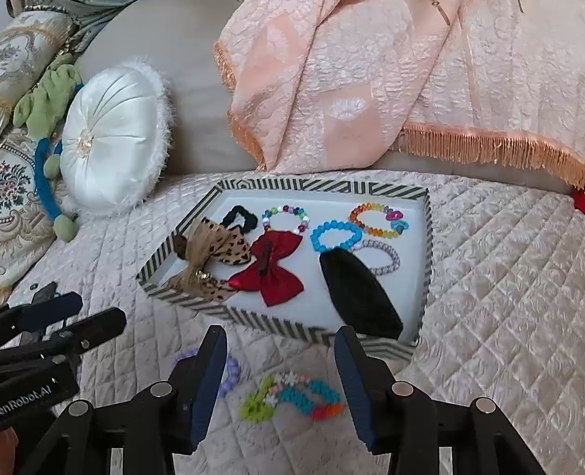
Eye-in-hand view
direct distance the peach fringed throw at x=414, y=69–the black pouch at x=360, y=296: 13.1 inches
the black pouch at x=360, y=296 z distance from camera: 9.3 inches
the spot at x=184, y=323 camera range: 12.0 inches
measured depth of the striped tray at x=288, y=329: 9.8 inches
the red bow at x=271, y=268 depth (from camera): 12.7 inches
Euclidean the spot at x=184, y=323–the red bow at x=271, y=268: 4.7 inches
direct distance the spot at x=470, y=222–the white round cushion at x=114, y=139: 25.6 inches
